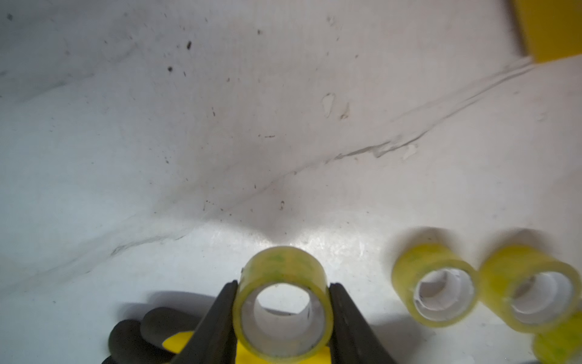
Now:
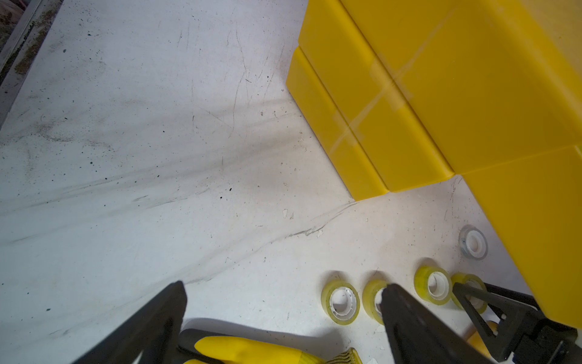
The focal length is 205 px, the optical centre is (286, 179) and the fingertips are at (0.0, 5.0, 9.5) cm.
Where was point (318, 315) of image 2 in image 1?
[383, 298]
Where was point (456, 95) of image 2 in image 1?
out of view
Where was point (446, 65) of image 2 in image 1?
out of view
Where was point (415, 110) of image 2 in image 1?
out of view
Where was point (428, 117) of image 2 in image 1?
out of view
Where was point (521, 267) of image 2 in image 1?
out of view
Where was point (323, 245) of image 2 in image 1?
[413, 178]
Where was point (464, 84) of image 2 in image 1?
out of view
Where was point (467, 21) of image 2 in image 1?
out of view
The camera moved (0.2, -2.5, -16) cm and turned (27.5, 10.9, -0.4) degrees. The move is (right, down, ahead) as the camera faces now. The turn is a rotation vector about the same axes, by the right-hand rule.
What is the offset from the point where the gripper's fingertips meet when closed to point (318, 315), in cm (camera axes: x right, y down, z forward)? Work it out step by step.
In image 1: (383, 298)
Lens distortion: small
Corrected for the turn = (383, 298) rotated by (-27.5, -10.9, 0.4) degrees = (376, 476)
Parallax in y = 476 - 315 = 161 px
Pixels from centre = 476 - 179 = 297 px
Depth = (focal length * move down - pixels from centre * move ahead) / parallax = (205 * (-2.5) - 297 * (-16)) / 161 = (-512.5 - (-4752)) / 161 = 4239.5 / 161 = 26.3 cm
Right of the camera: about 4.2 cm
Down from the camera: about 16.4 cm
From the fingertips = (right, down, depth) - fingertips = (4.2, 16.4, 26.3) - (0.0, 5.0, 9.5) = (4.2, 11.4, 16.8) cm
Between the fingers? no
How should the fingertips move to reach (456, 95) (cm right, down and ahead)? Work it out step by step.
In image 1: out of view, so can't triangulate
Depth: about 13.4 cm
Right of the camera: about 11.2 cm
Down from the camera: about -5.1 cm
From the fingertips = (right, down, depth) - fingertips = (11.2, -5.1, 13.4) - (0.0, 5.0, 9.5) = (11.2, -10.1, 3.9) cm
Between the fingers? no
